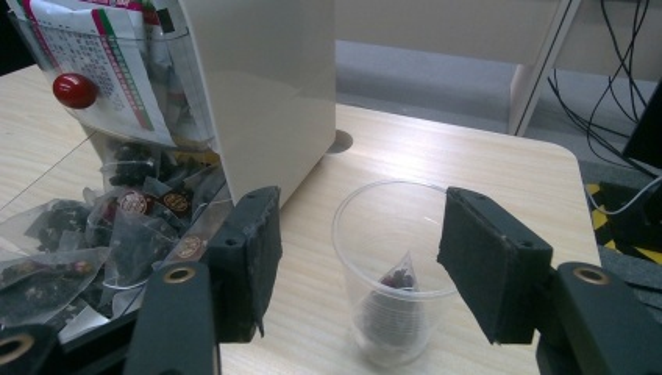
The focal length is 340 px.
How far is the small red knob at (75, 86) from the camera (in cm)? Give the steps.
True span ≈ 1.6 cm
Edge pixels: (75, 74), (75, 108)
Span in the image = 108 − 74 = 34 px
Depth = focal length × true span ÷ span in the image = 340 × 1.6 ÷ 34 = 16.0 cm
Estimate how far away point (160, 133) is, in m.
0.179
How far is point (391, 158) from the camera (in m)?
0.353
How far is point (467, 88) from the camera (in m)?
1.893
